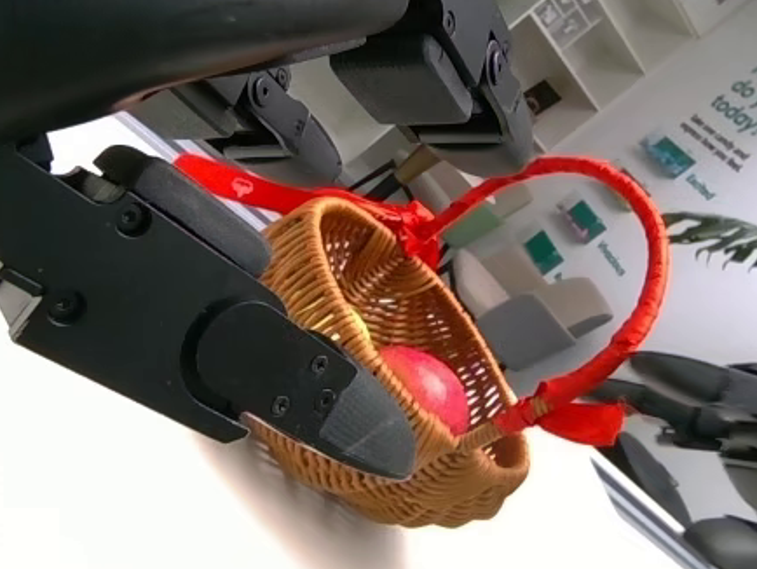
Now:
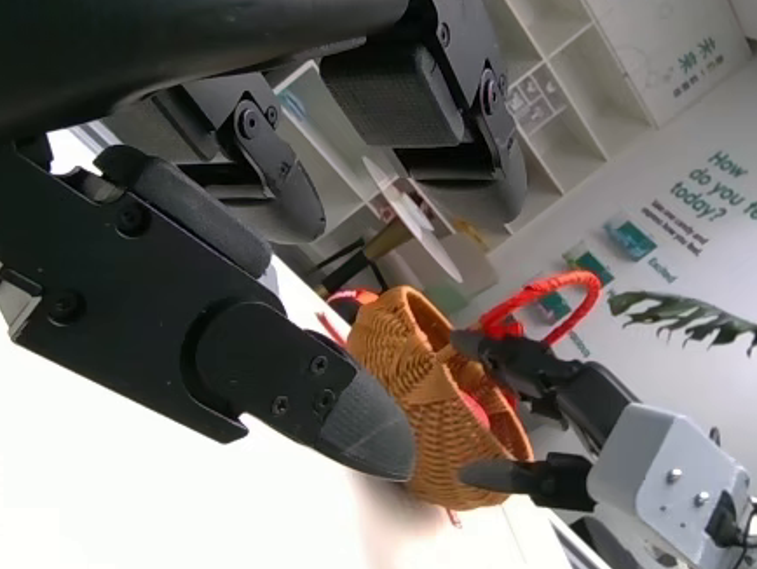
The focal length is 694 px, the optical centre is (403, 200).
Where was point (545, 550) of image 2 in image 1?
[581, 486]
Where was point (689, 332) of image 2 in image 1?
[730, 253]
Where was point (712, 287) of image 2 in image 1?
[753, 204]
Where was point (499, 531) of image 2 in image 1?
[538, 477]
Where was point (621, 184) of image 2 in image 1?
[659, 98]
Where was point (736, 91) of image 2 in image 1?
out of view
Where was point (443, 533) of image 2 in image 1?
hidden
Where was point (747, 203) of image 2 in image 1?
out of view
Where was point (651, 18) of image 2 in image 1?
out of view
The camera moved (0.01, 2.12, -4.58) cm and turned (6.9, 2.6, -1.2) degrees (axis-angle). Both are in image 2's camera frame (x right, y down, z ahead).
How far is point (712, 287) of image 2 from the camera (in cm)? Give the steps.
Same point in image 1: (753, 204)
Lens distortion: small
Without the rotation = (753, 204) rotated by (-6.9, -2.6, 1.2) degrees = (716, 294)
Parallax in y = 294 - 287 = 7 px, too small to triangulate
Estimated depth: about 316.9 cm
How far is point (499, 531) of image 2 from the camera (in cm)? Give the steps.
Same point in image 1: (538, 477)
Lens distortion: small
Without the rotation = (538, 477) rotated by (-6.9, -2.6, 1.2) degrees = (505, 579)
Parallax in y = 579 - 531 = 48 px
Pixels from centre = 579 - 200 = 379 px
Depth = (focal length * move down - pixels from centre * move ahead) / parallax = (694 * 2.12 - 379 * (-4.58)) / 48 = (1471.28 - (-1735.82)) / 48 = 3207.1 / 48 = 66.8 cm
